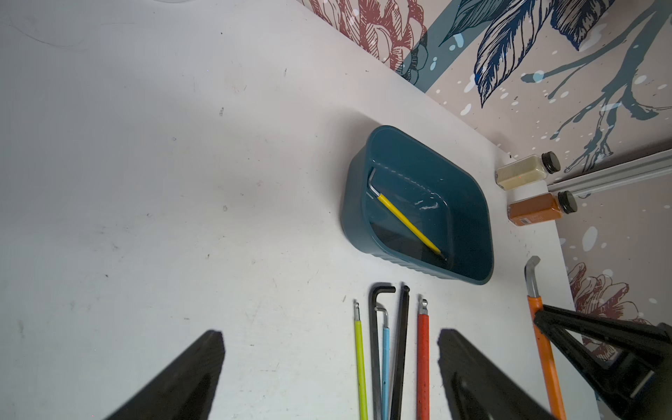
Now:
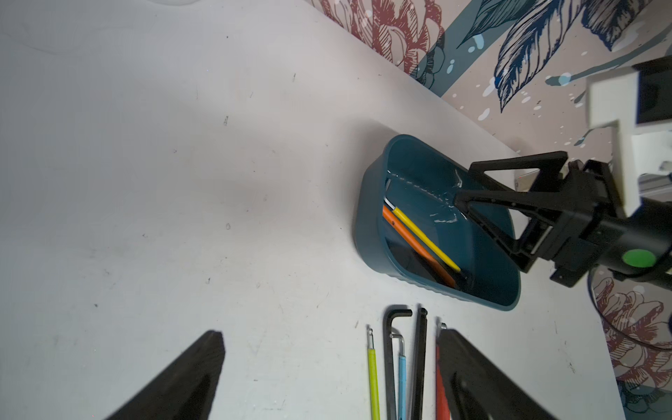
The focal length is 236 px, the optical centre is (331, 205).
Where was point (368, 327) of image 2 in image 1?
[354, 301]
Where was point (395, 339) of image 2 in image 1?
[379, 312]
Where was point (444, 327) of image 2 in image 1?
[426, 304]
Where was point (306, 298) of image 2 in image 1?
[298, 274]
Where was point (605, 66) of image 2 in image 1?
[574, 64]
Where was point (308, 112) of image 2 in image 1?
[298, 105]
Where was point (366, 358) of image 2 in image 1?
[353, 328]
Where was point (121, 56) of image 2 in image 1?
[122, 51]
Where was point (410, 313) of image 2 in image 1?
[393, 290]
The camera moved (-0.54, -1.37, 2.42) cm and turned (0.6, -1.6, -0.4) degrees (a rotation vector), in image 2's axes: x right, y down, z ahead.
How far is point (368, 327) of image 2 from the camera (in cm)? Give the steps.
Match in image 1: (354, 301)
Lens distortion: small, but non-square pixels can throw off triangulation
Depth by eye ≈ 27.0 cm
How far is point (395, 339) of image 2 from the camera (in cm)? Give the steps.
Match in image 1: (379, 312)
Lens distortion: small, but non-square pixels can throw off triangulation
Depth by eye ≈ 28.2 cm
